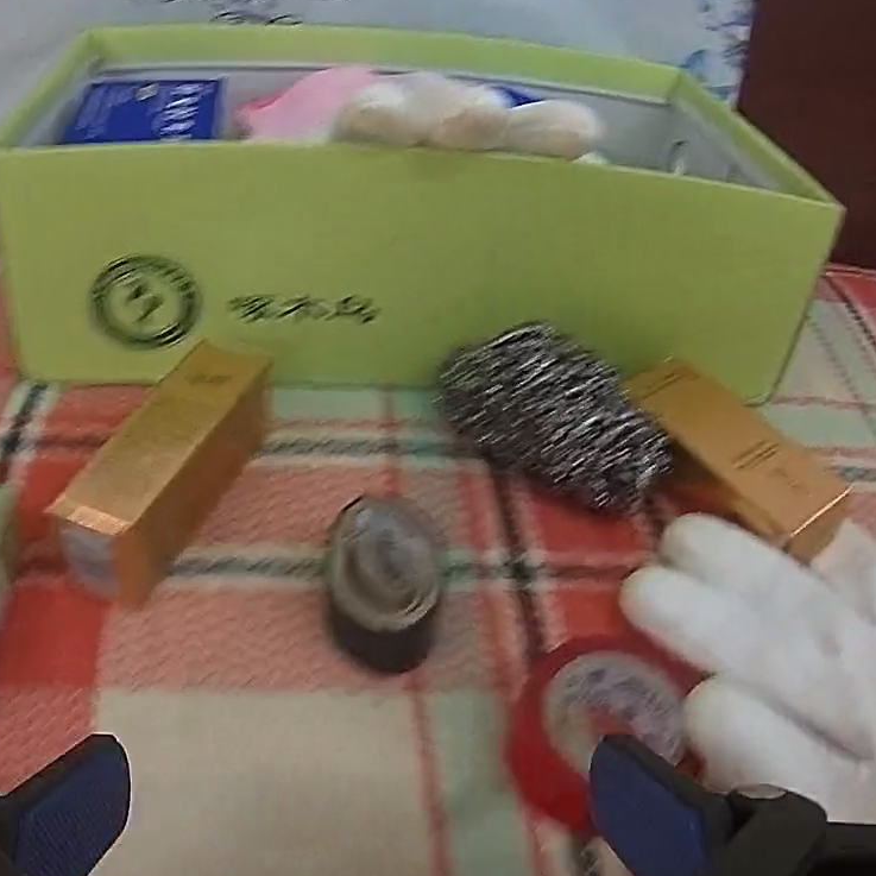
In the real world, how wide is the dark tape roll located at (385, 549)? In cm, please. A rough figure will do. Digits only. 3
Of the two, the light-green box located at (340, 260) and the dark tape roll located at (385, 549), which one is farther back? light-green box
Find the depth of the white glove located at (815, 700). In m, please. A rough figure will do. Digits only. 0.20
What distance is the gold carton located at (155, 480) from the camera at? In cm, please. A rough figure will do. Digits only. 22
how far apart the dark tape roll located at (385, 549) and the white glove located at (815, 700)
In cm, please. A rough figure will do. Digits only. 12
